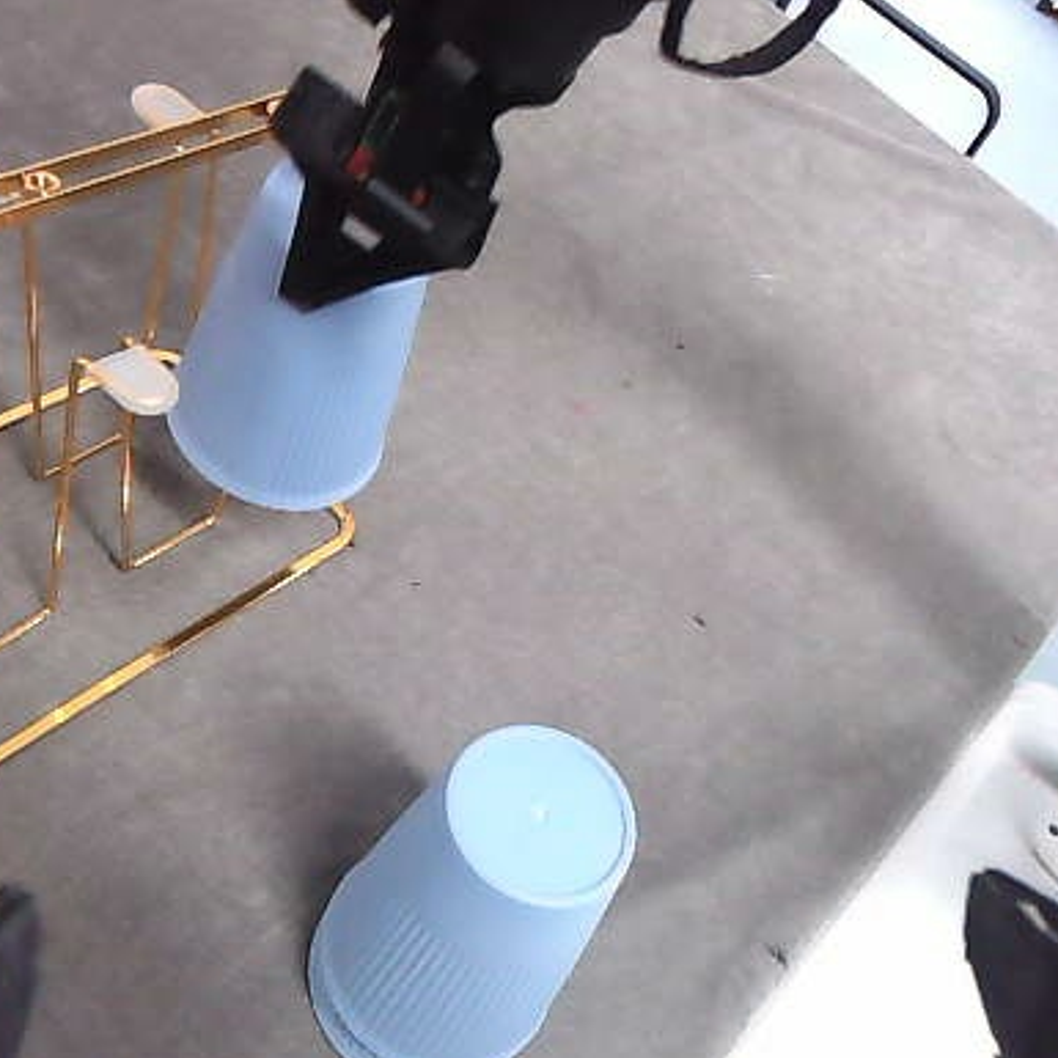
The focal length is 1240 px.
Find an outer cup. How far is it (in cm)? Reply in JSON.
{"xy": [452, 935], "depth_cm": 35.3}
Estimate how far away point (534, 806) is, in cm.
34.9
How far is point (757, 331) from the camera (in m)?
0.73
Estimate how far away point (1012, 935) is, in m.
0.11
